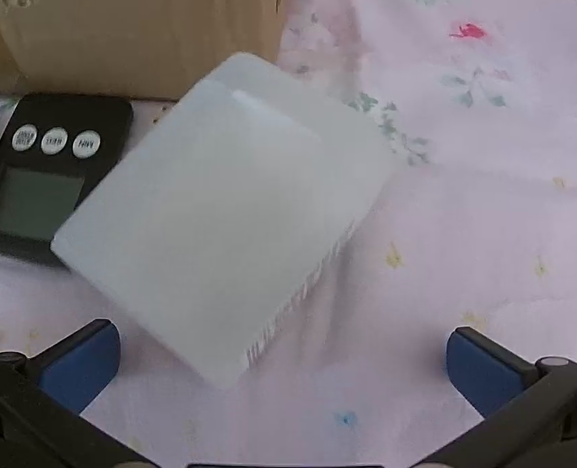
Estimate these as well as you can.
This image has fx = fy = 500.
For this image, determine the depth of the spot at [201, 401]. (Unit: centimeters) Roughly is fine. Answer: 14 centimeters from the camera.
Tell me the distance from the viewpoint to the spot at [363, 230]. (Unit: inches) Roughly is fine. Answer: That's 7 inches.
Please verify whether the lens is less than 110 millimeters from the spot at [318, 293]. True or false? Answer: False
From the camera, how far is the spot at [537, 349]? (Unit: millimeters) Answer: The spot at [537, 349] sits about 149 millimeters away.
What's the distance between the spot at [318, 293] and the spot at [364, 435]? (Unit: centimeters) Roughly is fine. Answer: It's about 5 centimeters.
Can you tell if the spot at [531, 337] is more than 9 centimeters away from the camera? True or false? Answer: True
